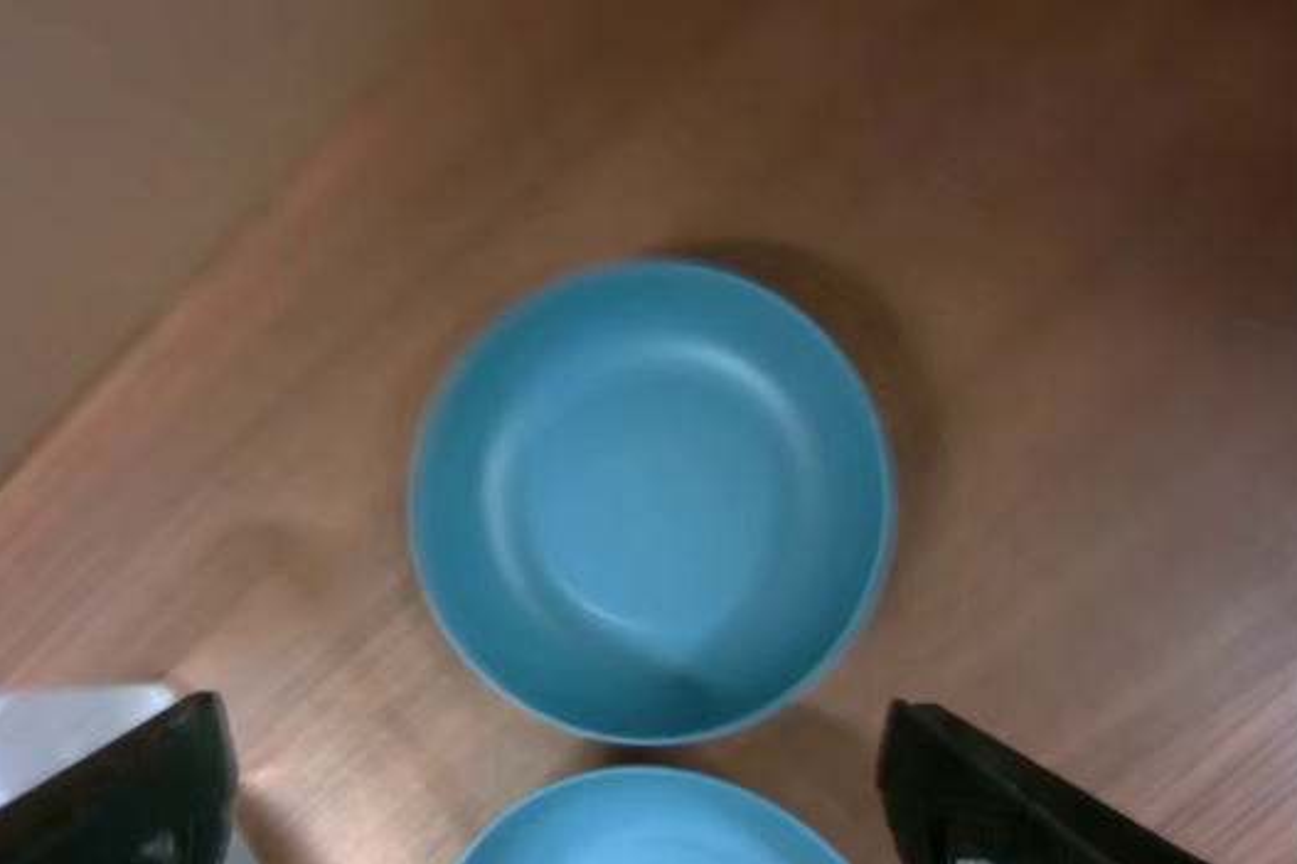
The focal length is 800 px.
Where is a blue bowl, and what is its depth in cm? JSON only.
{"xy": [650, 496], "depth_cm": 37.8}
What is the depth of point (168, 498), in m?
0.449
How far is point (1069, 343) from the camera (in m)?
0.341
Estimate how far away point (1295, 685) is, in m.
0.302
